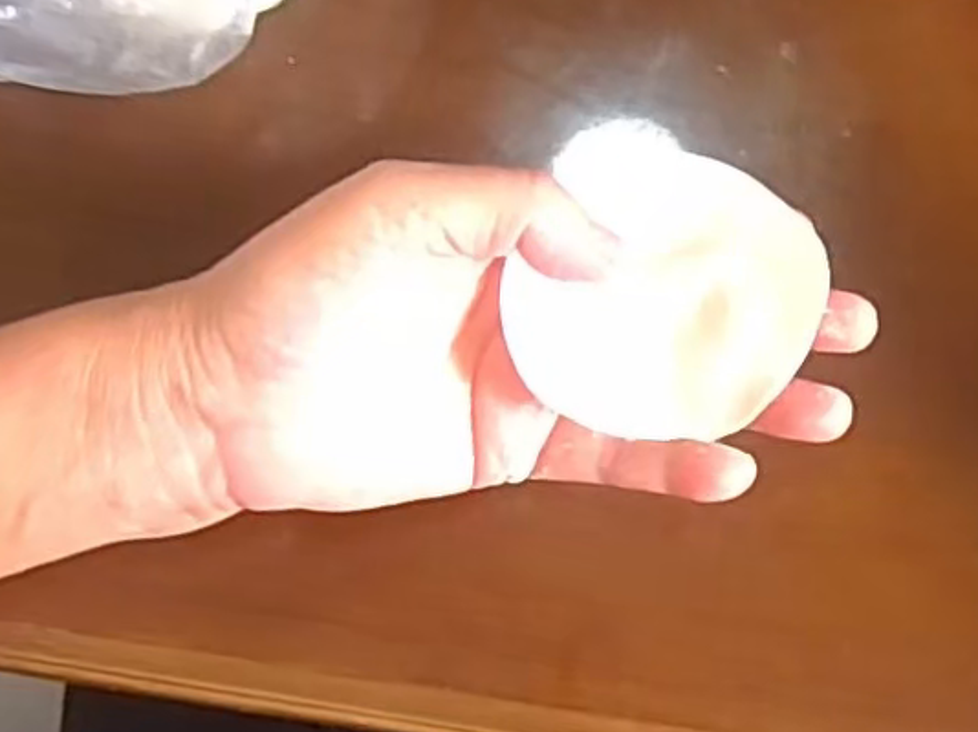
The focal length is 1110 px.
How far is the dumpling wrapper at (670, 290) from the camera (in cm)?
27.2
